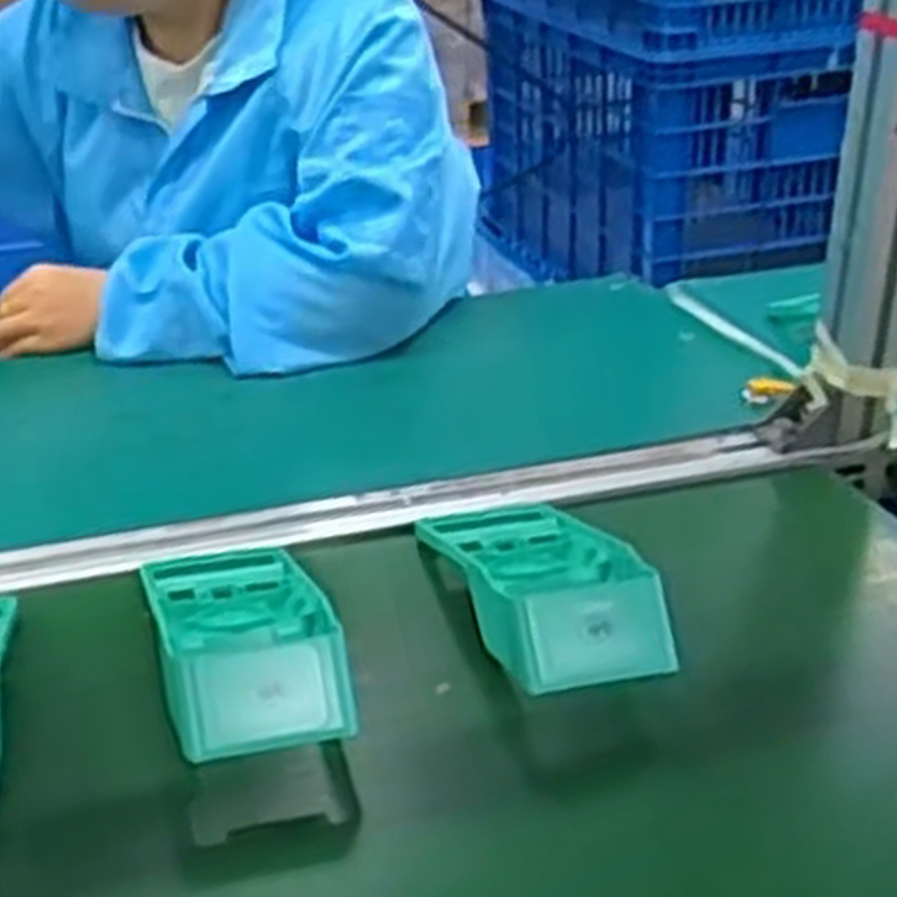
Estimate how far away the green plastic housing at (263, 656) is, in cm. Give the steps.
Edge pixels: (233, 551), (267, 751)
True span ≈ 10.1 cm
Span in pixels = √((267 − 233)² + (751 − 551)²) = 203 px
Focal length ≈ 1380 px
Depth = focal length × true span / span in pixels = 1380 × 10.1 / 203 = 68.7 cm
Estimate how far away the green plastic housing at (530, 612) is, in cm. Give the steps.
Edge pixels: (415, 526), (677, 668)
True span ≈ 15.8 cm
Span in pixels = √((677 − 415)² + (668 − 526)²) = 298 px
Depth = focal length × true span / span in pixels = 1380 × 15.8 / 298 = 73.2 cm
